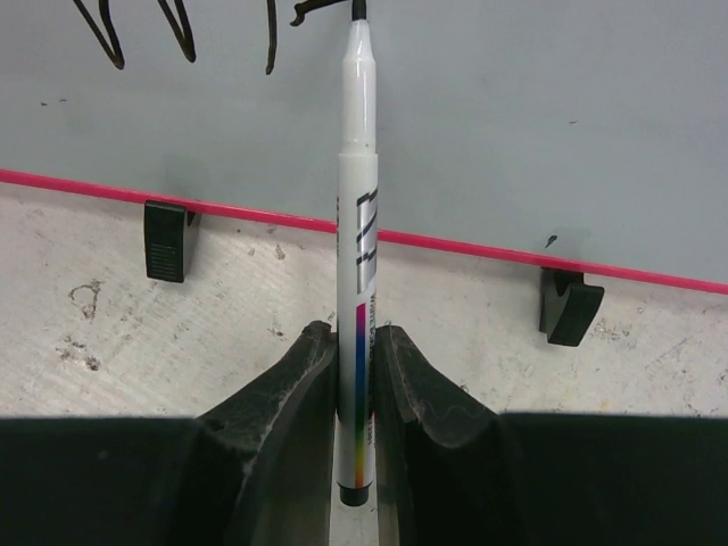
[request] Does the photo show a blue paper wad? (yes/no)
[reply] No.
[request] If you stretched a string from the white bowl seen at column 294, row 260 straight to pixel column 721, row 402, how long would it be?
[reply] This photo doesn't show any white bowl.
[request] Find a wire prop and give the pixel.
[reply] I can't spot any wire prop.
